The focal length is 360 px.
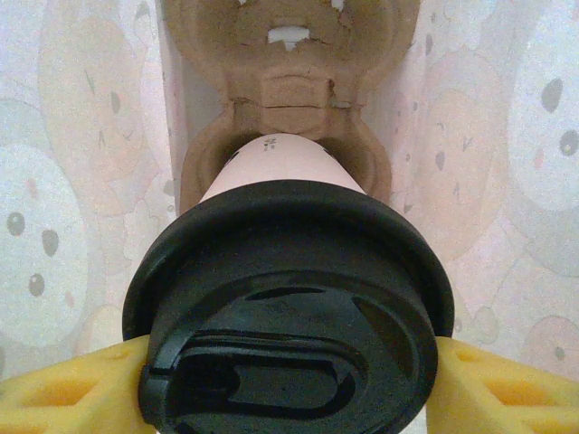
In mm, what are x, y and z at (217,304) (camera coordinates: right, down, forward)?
(-13, 16, 65)

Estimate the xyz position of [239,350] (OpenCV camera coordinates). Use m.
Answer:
(-0.010, 0.026, 0.071)

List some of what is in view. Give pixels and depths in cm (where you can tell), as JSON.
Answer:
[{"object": "takeout coffee", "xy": [289, 298], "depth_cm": 6.6}, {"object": "brown pulp carrier", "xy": [289, 108]}]

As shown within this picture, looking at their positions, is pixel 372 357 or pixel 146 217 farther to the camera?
pixel 146 217

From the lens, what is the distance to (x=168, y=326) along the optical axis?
0.220 feet

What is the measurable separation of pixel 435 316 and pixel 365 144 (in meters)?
0.12

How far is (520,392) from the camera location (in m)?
0.07

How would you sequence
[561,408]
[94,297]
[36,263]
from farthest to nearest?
[94,297], [36,263], [561,408]

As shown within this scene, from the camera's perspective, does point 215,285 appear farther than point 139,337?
No

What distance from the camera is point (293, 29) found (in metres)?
0.18

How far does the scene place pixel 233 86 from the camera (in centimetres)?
17.6

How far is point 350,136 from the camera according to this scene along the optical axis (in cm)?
18.7

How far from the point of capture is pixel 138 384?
0.08 metres

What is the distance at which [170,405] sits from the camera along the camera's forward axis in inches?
2.91

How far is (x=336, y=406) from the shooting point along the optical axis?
0.08m

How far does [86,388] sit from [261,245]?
1.74 inches

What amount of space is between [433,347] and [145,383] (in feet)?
0.20

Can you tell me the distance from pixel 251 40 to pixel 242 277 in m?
0.16
